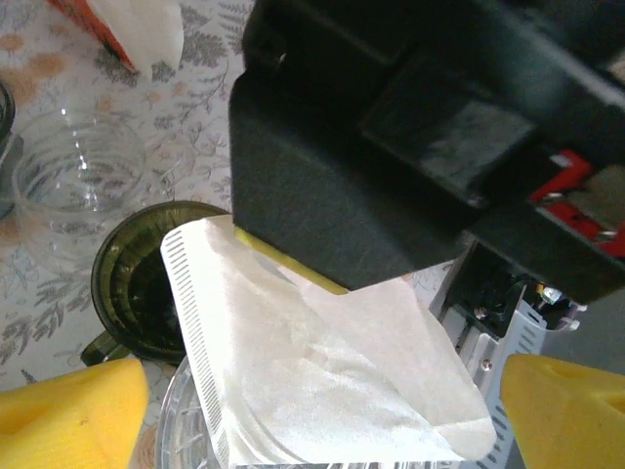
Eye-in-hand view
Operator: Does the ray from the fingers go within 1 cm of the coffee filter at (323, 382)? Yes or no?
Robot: no
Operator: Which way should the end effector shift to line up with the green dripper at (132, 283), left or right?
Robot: left
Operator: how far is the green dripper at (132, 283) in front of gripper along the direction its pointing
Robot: 143 mm
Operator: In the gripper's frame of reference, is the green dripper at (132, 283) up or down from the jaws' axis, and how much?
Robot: 67 mm down
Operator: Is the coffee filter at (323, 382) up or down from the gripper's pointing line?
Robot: down
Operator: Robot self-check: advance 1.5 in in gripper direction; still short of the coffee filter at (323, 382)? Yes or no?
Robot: no
